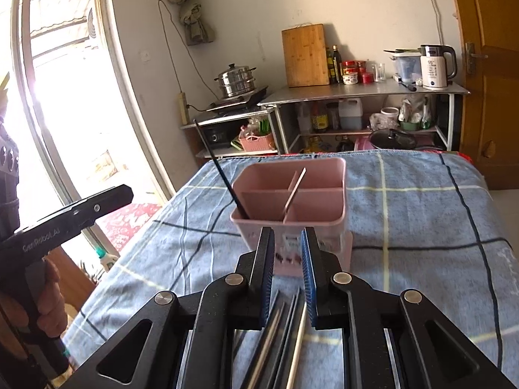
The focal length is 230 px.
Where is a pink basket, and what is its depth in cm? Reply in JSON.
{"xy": [252, 144], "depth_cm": 145.5}
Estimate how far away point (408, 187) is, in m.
0.421
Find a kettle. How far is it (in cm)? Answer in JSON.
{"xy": [433, 65], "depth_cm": 87.2}
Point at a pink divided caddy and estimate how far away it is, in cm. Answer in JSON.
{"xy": [317, 212], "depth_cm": 29.6}
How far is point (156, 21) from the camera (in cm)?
115.7
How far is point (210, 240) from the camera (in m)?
0.416
